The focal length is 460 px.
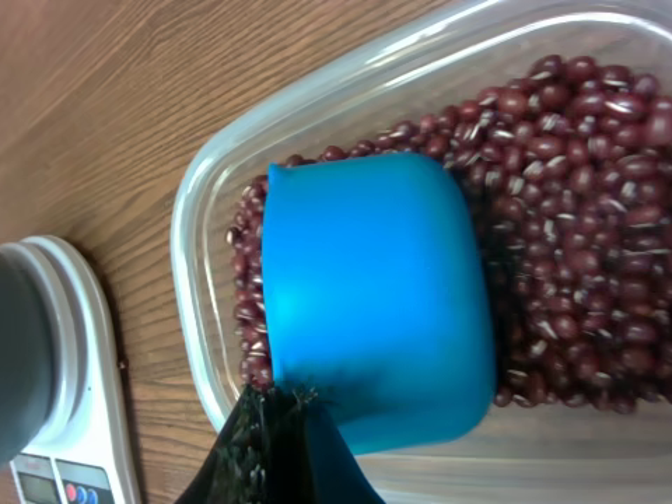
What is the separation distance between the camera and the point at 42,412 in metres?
0.261

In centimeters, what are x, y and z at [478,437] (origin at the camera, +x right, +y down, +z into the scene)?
(5.4, 7.1, 18.0)

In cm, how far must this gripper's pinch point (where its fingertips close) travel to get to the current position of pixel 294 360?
1.3

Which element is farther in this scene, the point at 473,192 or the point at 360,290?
the point at 473,192

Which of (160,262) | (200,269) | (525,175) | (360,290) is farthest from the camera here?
(160,262)

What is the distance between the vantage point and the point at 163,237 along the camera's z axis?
268mm

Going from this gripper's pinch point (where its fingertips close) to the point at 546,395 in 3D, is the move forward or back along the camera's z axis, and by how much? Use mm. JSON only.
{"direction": "forward", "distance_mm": 32}

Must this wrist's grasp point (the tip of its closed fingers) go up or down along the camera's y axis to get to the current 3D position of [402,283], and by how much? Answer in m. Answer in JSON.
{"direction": "up", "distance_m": 0.027}

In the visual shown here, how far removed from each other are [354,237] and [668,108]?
2.97 inches

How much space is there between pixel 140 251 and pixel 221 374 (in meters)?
0.158

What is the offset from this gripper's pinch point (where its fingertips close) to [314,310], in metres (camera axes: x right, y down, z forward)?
(0.004, -0.021, 0.010)

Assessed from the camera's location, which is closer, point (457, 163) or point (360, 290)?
point (360, 290)

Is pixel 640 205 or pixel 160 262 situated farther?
pixel 160 262

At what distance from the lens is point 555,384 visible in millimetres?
125

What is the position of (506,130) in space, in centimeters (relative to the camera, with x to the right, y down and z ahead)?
(4.6, -3.3, 12.8)

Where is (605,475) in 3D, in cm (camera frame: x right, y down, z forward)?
(8.9, 7.4, 16.0)

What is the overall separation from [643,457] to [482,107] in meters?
0.123

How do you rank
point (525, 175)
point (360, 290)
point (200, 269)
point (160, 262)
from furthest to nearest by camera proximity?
point (160, 262)
point (200, 269)
point (525, 175)
point (360, 290)

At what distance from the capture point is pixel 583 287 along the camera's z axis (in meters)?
0.121

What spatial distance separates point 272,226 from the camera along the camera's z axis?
112 millimetres

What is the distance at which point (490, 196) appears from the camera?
5.16 inches

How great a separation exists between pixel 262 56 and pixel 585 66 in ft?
0.506

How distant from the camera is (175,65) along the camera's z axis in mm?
256

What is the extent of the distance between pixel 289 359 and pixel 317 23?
0.166m

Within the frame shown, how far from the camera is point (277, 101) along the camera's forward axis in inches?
5.14

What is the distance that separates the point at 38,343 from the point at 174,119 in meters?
0.155

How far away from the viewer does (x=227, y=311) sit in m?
0.161
